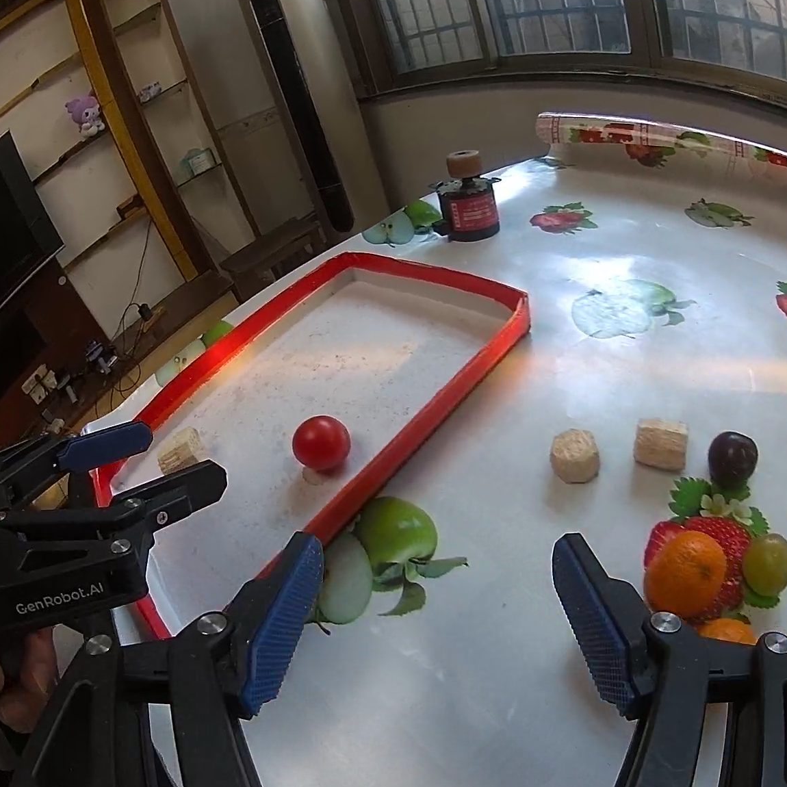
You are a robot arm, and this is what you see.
- If the red tomato located at (319,444) drifted to the left in the image and the orange located at (684,577) didn't move, would the two get closer horizontally?
= no
- Is the claim 'the red tomato located at (319,444) is nearer the camera than the green grape located at (768,558)' false?
= yes
- I want a half-size crop that excludes the green grape located at (768,558). Which half do I discard, right or left?
= right
- Suppose the red tomato located at (319,444) and the green grape located at (768,558) were aligned directly in front of the lens, one behind the other. Which would hide the other, the green grape located at (768,558) or the red tomato located at (319,444)?
= the green grape
- Switching this landscape shot to portrait by rotating it 90 degrees to the left, is the red tomato located at (319,444) below or above the green grape located at (768,558)?
= below
- To get the orange located at (684,577) more centred, should the arm rotate the camera a bit right?
= yes
